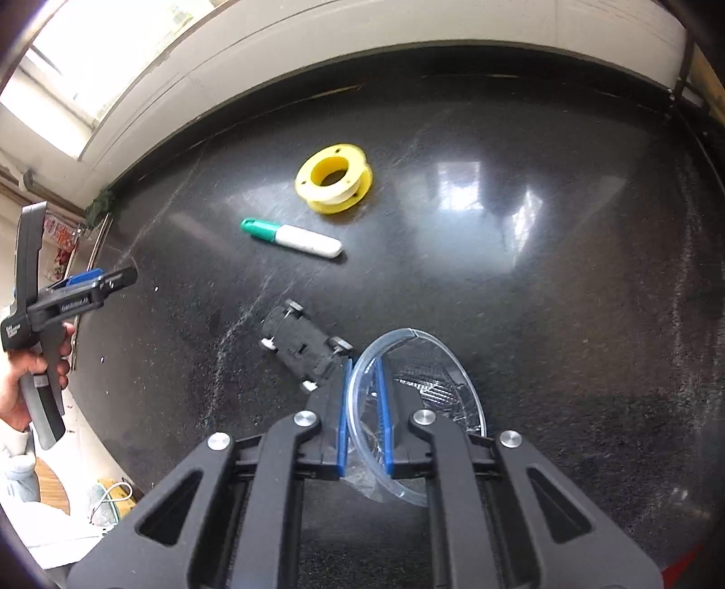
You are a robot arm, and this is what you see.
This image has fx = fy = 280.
What's the camera's distance to point (538,243)? Round it. 0.15 meters.
From where this photo was taken, how far away is the black counter located at (544,317)? Round it. 0.14 meters.
Which is farther out, the green-capped white marker located at (295,239) or point (195,98)? Point (195,98).
From this vantage point, how far off is the black toy car located at (304,349)? Round it. 0.18 meters.
Need the closer of point (186,233) and point (180,338) to the camera. Point (180,338).
Any idea how far the black toy car located at (304,349) is from the black counter located at (544,317)? Round it. 0.15 meters.
How far from the camera would you say point (439,352) is? Round it. 0.15 meters.
how far away is point (325,205) from the camera in this shot
Round it. 0.20 meters.
